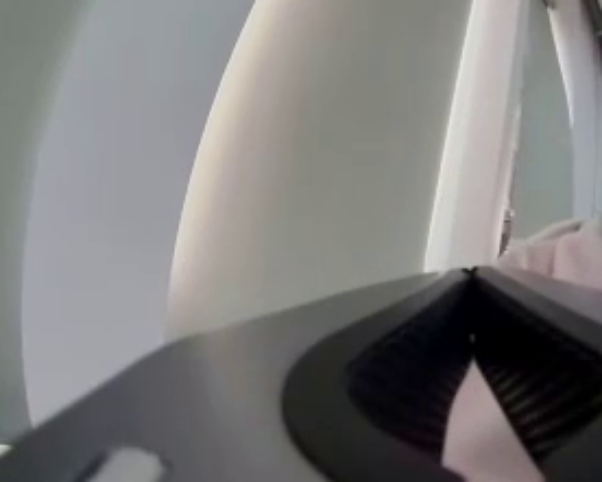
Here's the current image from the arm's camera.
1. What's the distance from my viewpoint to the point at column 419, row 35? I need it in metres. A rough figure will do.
0.81 metres
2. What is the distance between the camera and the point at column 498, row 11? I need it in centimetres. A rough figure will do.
81 centimetres
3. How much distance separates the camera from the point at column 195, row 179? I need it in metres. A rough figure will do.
0.65 metres
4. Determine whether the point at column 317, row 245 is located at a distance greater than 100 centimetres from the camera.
no
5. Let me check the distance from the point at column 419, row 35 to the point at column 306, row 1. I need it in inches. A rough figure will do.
16 inches
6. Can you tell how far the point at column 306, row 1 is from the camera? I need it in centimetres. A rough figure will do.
63 centimetres
